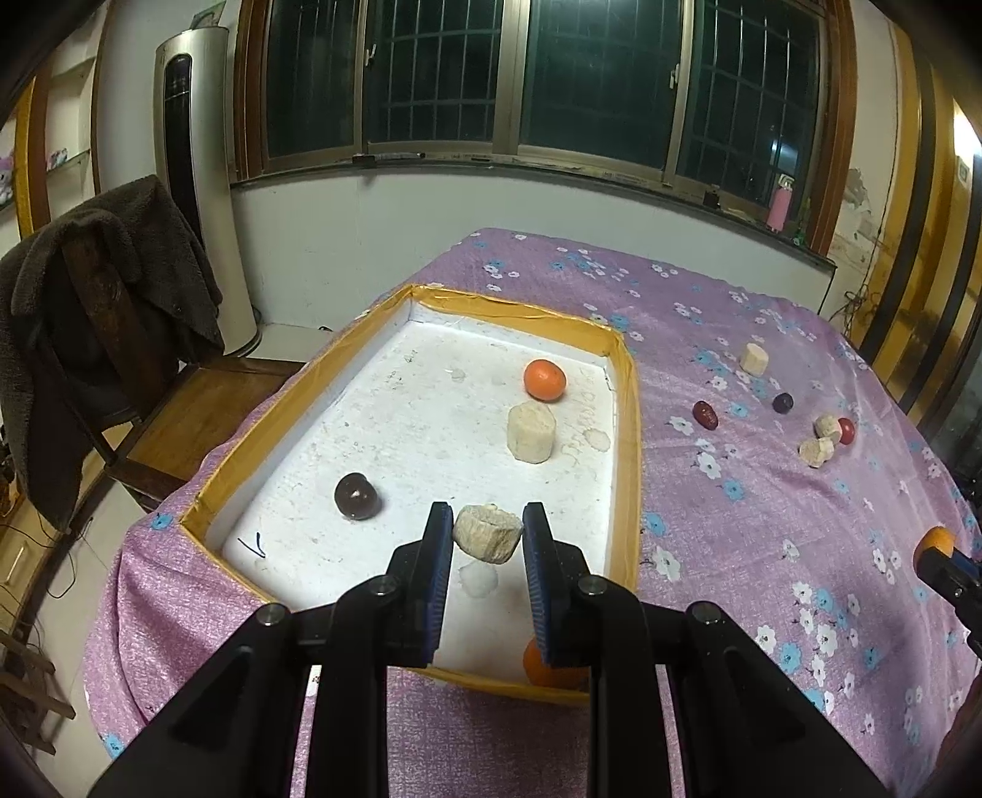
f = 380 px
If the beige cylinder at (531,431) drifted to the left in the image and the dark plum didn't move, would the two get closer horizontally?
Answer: yes
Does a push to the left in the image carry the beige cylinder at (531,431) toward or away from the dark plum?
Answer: toward
